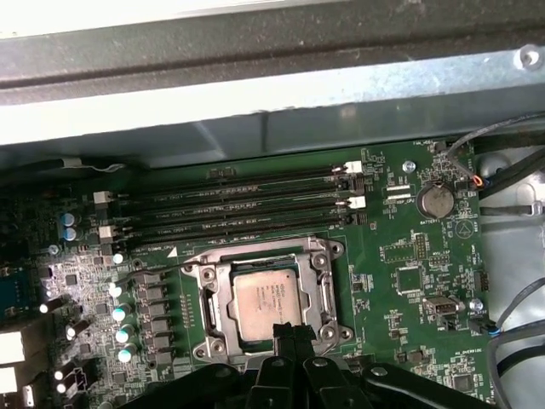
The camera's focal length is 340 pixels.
The coin battery @ (x=437, y=200) measures 2 cm across.
Looking through the camera, the cpu cover @ (x=220, y=301) is about 21 cm away.
